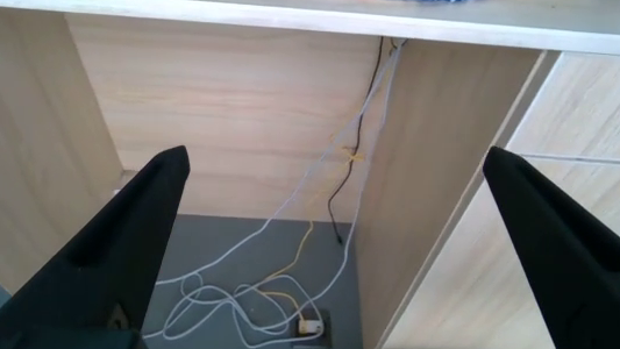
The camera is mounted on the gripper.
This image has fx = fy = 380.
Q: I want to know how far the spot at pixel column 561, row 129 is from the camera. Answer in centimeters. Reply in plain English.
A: Relative to the camera, the spot at pixel column 561, row 129 sits at a depth of 41.4 centimeters.
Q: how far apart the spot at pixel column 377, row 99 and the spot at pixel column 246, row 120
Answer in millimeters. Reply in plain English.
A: Straight-line distance, the spot at pixel column 377, row 99 to the spot at pixel column 246, row 120: 342 millimeters.
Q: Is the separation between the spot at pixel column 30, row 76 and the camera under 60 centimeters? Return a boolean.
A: false
